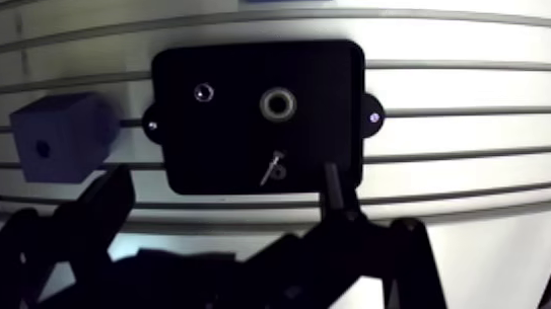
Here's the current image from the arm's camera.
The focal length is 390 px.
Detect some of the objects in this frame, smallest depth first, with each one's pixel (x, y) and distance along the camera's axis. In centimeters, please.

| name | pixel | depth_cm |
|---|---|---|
| blue block with hole | [59, 139] | 31.7 |
| metal ring | [283, 94] | 36.2 |

